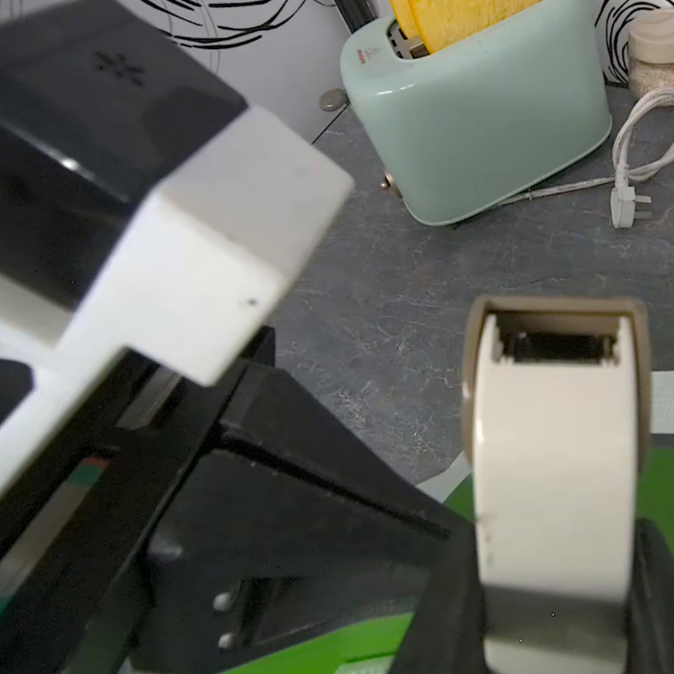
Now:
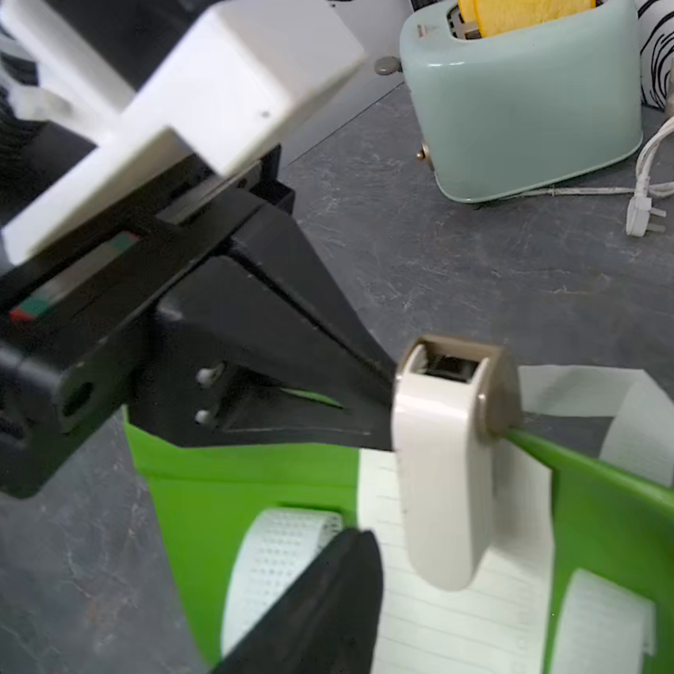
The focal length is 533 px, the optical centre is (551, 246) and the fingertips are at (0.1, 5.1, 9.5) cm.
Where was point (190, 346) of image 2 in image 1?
[199, 576]
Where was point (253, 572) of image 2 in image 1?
out of view
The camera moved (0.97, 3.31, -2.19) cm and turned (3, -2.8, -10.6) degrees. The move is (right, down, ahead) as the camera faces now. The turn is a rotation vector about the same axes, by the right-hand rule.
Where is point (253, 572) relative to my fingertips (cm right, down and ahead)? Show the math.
Match in image 1: out of view, so can't triangulate
Depth: about 17.4 cm
Right of the camera: about -9.8 cm
Down from the camera: about 9.9 cm
Offset = (right, down, depth) - fingertips = (-9.8, 9.9, 17.4) - (0.1, 5.1, 9.5) = (-9.9, 4.8, 7.9) cm
Would the fingertips close on that exact spot? no
